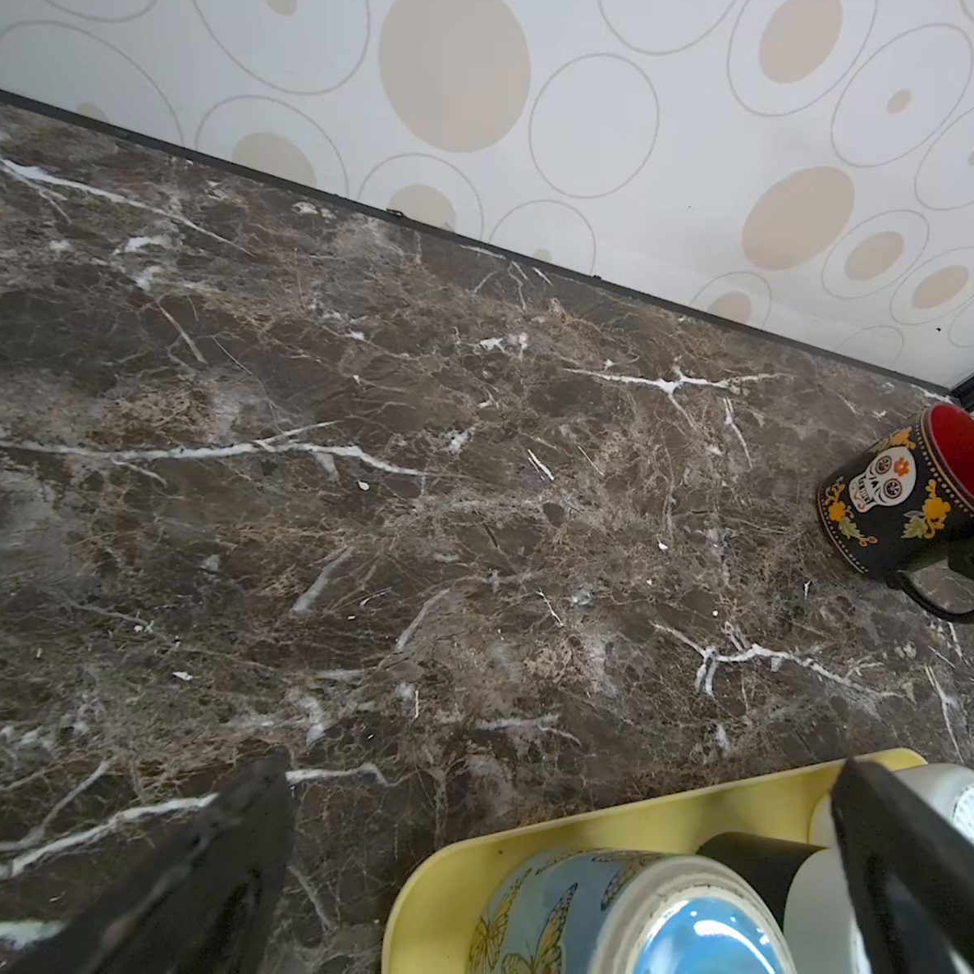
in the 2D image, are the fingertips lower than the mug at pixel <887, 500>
Yes.
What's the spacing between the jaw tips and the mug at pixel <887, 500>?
That's about 42.6 cm.
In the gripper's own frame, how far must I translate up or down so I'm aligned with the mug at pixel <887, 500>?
Move 11.9 cm down.
